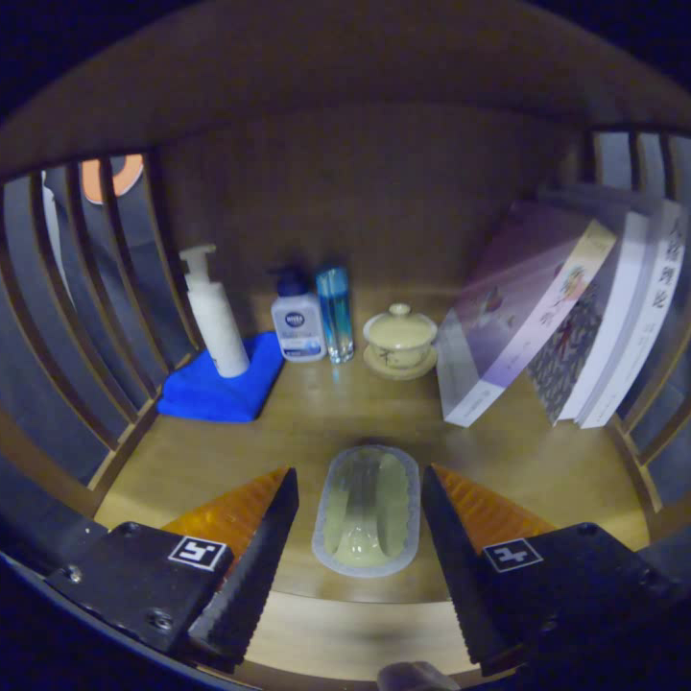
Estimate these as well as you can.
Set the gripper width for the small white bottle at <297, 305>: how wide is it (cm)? about 6 centimeters
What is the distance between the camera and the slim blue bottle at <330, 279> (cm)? about 31 centimeters
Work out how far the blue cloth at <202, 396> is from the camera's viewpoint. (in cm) about 31 centimeters
